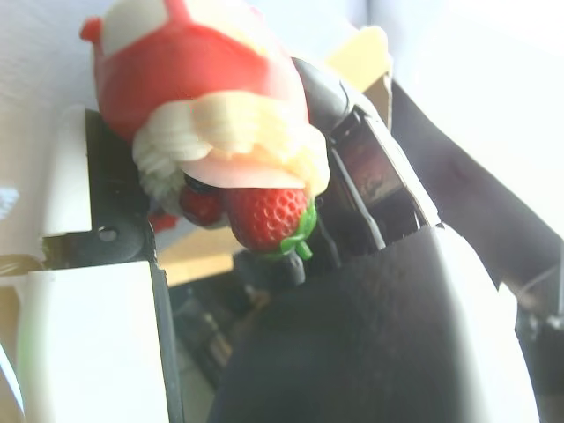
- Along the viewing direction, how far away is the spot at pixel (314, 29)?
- 23.2 cm
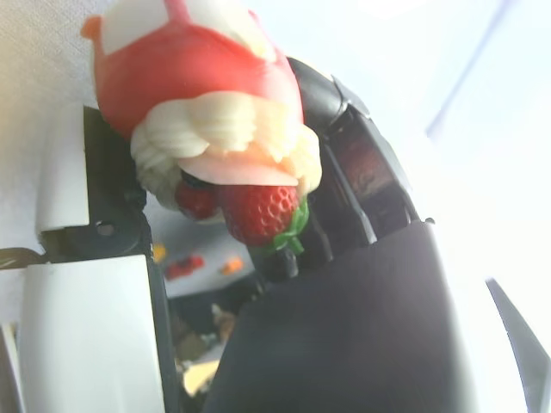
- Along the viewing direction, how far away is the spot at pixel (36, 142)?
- 14.0 cm
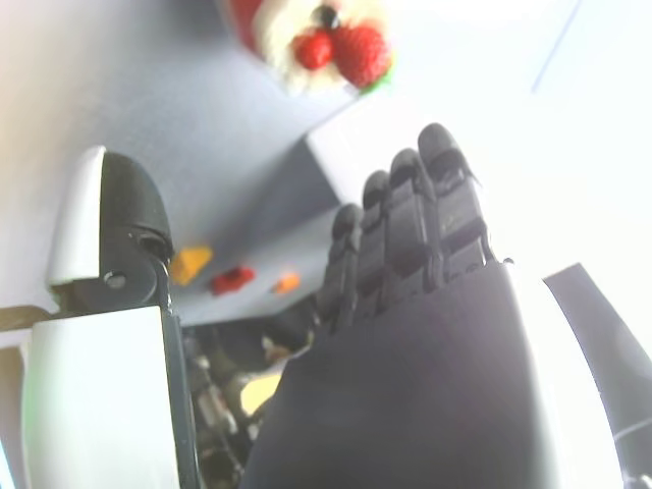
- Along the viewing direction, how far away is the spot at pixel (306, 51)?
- 12.1 cm
